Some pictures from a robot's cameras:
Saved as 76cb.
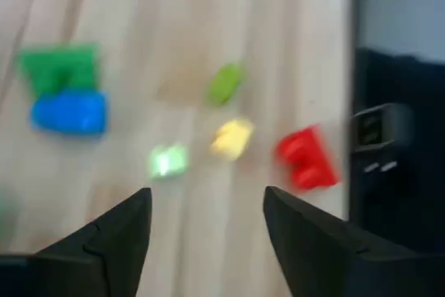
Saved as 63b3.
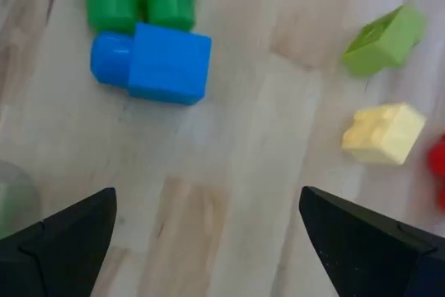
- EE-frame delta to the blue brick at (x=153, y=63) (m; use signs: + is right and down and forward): (-0.026, -0.051, 0.041)
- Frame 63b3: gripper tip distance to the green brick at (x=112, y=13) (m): 0.101
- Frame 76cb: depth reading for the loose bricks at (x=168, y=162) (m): 0.232
